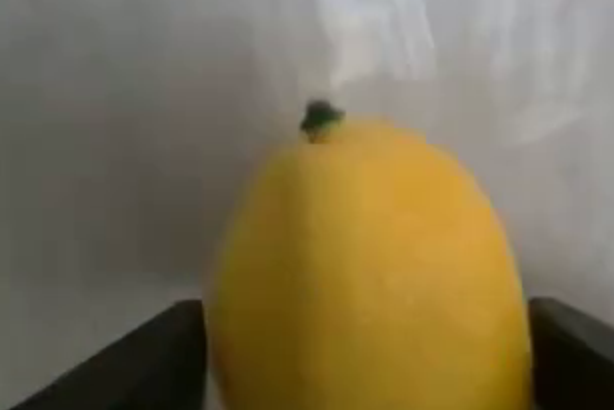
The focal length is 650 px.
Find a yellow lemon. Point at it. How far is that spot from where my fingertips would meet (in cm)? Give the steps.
Where the fingertips would meet: at (369, 330), depth ≈ 10.9 cm
Yellow lemon: at (367, 323), depth ≈ 8.6 cm
Ahead = object depth − fingertip depth = 8.6 − 10.9 = -2.3 cm
Right of the fingertips ≈ -0.3 cm
Down from the fingertips ≈ -0.5 cm
Straight-line distance = √(ahead² + right² + down²) = √((-2.3)² + (-0.3)² + (-0.5)²) = 2.4 cm
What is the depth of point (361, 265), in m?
0.086
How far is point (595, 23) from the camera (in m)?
0.142
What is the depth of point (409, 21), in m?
0.136
